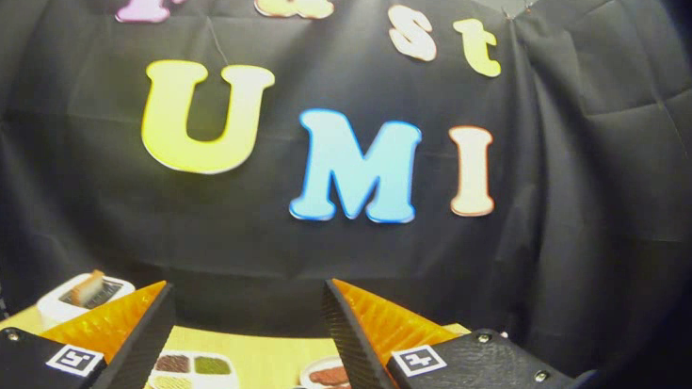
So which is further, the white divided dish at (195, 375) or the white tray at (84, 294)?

the white divided dish

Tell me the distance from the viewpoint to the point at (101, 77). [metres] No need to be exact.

0.55 m

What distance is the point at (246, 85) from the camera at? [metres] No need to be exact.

0.68 m

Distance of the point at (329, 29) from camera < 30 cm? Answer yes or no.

no

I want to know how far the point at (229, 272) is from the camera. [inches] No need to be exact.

26 in

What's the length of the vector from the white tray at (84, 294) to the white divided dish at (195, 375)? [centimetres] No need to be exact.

25 cm

